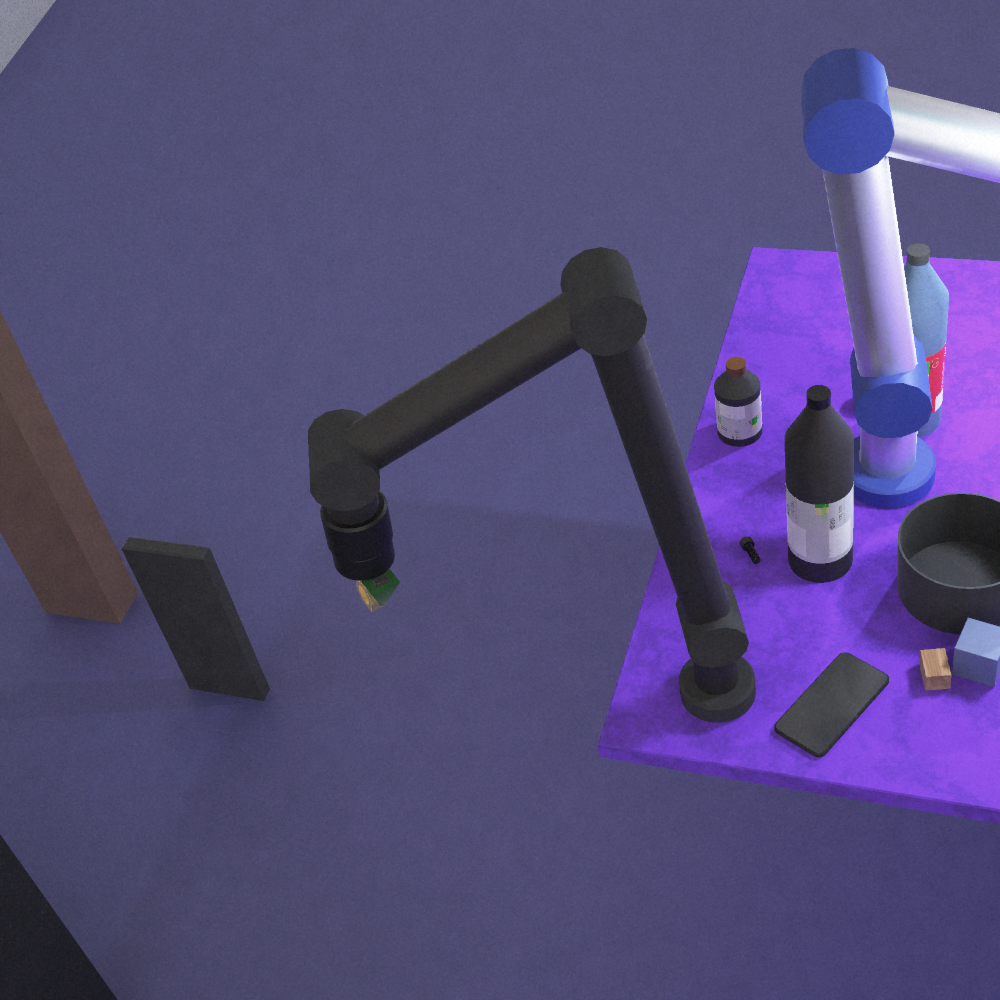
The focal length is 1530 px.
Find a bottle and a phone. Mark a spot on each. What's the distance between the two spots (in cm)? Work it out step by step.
Bottle: at (819, 490), depth ≈ 197.7 cm
Phone: at (831, 704), depth ≈ 195.2 cm
Gap in the image plane ≈ 27.3 cm
Depth gap = 197.7 − 195.2 = 2.5 cm
Total distance = √(gap in the image plane² + depth gap²) = √(27.3² + 2.5²) = 27.4 cm
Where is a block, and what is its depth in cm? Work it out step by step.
Position in the image: (978, 652)
Opposite edges: (971, 679), (987, 623)
Span in the image = √((987 − 971)² + (679 − 623)²) = 58 px
Physical span ≈ 7.3 cm
Depth = focal length × physical span / span in the image = 1530 × 7.3 / 58 = 192.6 cm
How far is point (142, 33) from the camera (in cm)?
555.7
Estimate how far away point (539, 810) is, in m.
3.00
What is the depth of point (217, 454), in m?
3.88
